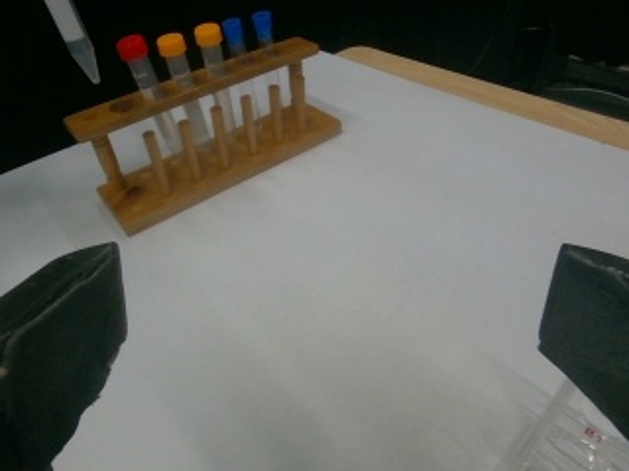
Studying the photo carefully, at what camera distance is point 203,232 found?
34.7 cm

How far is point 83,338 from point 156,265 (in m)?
0.265

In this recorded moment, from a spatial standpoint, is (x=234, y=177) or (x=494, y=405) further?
(x=234, y=177)

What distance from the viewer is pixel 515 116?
1.516ft

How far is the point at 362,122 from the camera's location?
18.47 inches

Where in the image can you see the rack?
[207, 138]

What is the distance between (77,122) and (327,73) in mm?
347

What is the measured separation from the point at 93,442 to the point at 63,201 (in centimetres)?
24.6

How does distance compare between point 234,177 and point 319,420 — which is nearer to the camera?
point 319,420

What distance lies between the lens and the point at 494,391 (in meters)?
0.242

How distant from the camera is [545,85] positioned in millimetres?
1695

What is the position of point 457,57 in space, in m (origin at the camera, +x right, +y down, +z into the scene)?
(0.496, -0.622, 1.520)

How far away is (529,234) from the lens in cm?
33.3

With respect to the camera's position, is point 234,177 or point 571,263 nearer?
point 571,263

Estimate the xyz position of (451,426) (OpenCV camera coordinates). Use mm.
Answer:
(71, 101, 228)

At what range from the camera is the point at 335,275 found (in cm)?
30.8

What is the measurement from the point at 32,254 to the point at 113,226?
0.217 feet

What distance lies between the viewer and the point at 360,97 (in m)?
0.514
